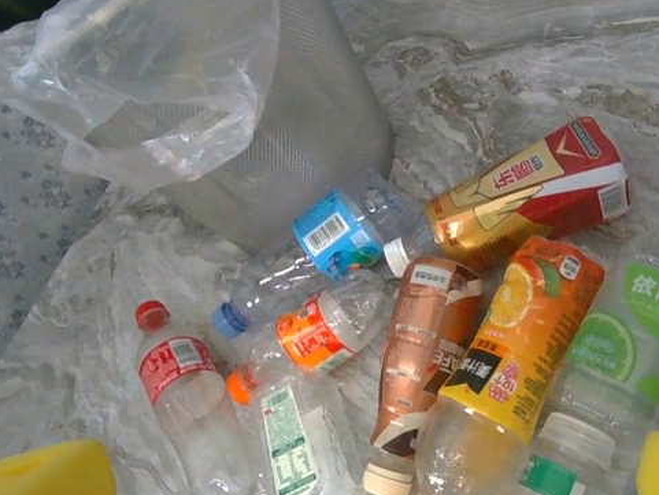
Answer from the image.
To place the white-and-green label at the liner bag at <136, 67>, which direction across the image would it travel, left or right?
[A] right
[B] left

B

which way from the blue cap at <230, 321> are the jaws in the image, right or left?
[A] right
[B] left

A

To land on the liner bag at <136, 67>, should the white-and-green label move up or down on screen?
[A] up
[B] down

A

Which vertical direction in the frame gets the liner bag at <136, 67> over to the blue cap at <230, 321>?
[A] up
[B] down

B

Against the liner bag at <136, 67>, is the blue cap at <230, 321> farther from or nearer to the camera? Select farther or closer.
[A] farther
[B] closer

A

